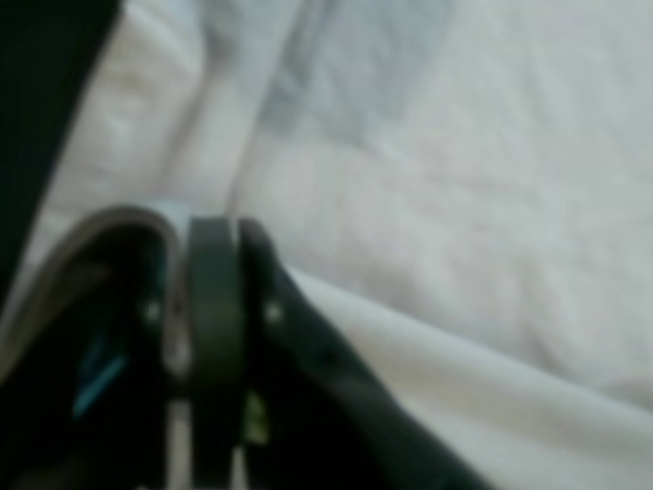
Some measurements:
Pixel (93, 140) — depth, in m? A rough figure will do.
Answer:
approximately 0.18 m
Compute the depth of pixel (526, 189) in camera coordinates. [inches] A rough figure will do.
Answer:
approximately 10 in
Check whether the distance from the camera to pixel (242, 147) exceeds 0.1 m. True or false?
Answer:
true
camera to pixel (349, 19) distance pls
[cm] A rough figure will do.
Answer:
approximately 23 cm
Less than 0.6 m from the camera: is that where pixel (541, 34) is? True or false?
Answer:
true
